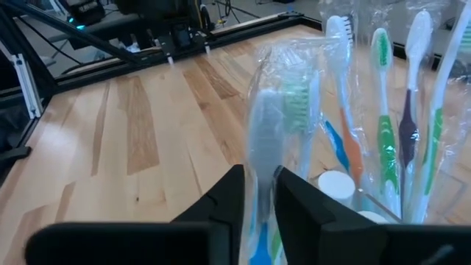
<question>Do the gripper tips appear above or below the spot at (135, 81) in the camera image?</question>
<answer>Below</answer>
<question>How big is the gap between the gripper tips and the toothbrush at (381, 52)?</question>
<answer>Approximately 0.139 meters</answer>
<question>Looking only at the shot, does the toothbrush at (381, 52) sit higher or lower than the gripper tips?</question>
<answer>Higher</answer>
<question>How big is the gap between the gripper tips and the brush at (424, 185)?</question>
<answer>Approximately 0.137 meters</answer>
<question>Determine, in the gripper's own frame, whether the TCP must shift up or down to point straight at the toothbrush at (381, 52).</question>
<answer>Up</answer>
